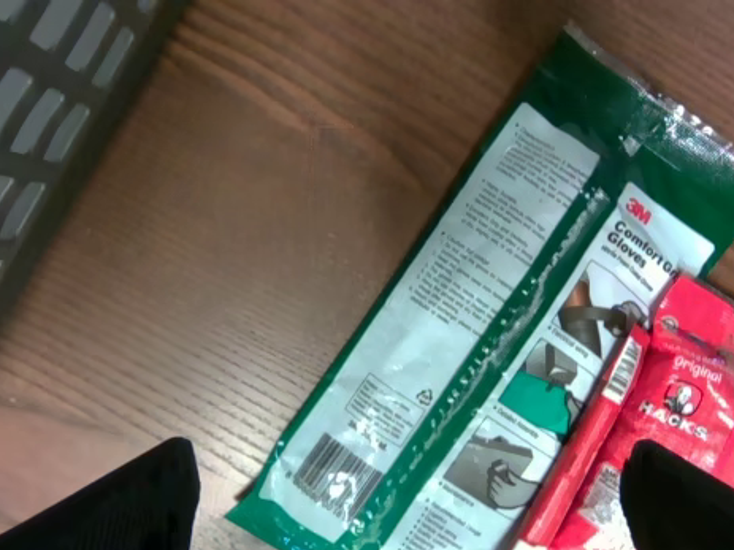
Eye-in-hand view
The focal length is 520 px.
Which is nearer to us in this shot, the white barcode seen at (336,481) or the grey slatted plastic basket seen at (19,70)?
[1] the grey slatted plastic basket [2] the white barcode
1
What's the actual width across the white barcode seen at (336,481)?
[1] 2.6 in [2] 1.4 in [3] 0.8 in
2
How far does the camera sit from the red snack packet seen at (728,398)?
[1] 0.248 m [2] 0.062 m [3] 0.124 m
1
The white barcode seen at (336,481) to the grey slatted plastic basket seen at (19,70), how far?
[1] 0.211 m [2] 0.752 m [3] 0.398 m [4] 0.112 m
1
